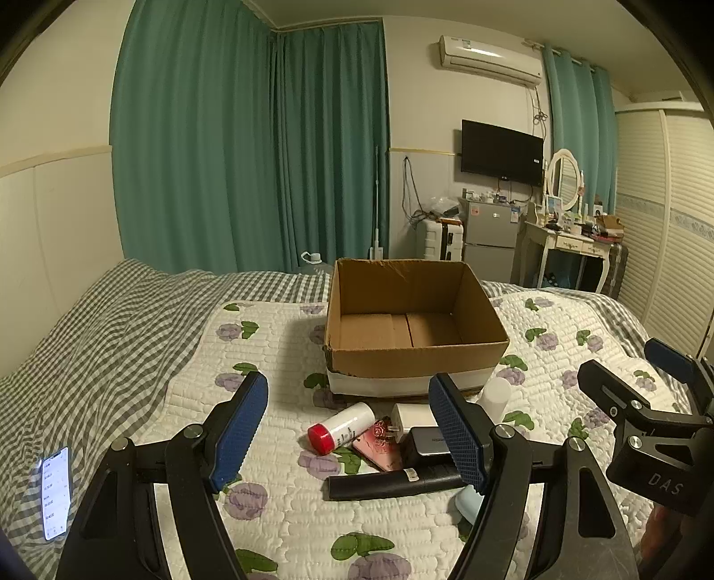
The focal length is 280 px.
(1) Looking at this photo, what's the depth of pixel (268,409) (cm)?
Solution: 32.2 cm
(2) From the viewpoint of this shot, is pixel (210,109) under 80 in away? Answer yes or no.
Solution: yes
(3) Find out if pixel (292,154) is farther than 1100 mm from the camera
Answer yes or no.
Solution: yes
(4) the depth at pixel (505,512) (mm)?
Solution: 43 mm
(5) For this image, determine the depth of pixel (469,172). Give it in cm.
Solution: 178.6 cm
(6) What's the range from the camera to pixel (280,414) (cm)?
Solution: 31.9 cm
